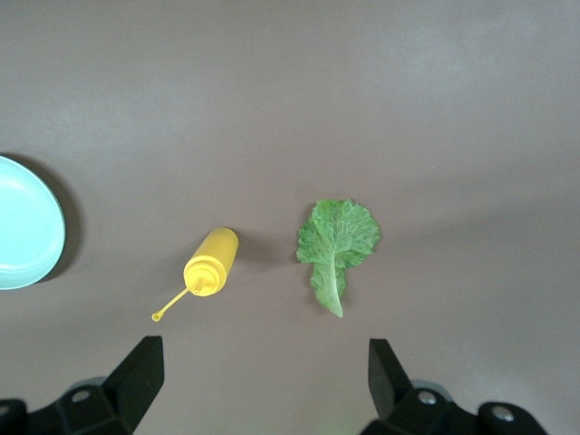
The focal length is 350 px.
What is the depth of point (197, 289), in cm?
36.9
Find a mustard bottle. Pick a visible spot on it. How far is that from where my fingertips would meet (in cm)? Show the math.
Where the fingertips would meet: pixel (269, 346), depth ≈ 16.4 cm
Mustard bottle: pixel (211, 261), depth ≈ 38.3 cm
Forward = object depth - fingertip depth = 38.3 - 16.4 = 21.9 cm
Right of the fingertips ≈ -7.7 cm
Down from the fingertips ≈ -1.3 cm
Distance = sqrt(forward^2 + right^2 + down^2) = sqrt(21.9^2 + (-7.7)^2 + (-1.3)^2) = 23.3 cm
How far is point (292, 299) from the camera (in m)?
0.55
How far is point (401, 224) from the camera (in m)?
0.53
